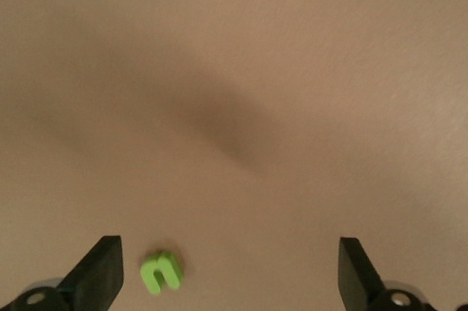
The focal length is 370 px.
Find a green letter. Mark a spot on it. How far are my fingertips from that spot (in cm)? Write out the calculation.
Where the fingertips would meet: pixel (230, 258), depth ≈ 16.4 cm
Green letter: pixel (160, 273), depth ≈ 24.2 cm
Forward = object depth - fingertip depth = 24.2 - 16.4 = 7.8 cm
Right of the fingertips ≈ -5.1 cm
Down from the fingertips ≈ 3.9 cm
Total distance = √(forward² + right² + down²) = √(7.8² + (-5.1)² + 3.9²) = 10.1 cm
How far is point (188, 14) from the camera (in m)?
0.205
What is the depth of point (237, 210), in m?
0.232
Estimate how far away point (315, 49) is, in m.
0.205
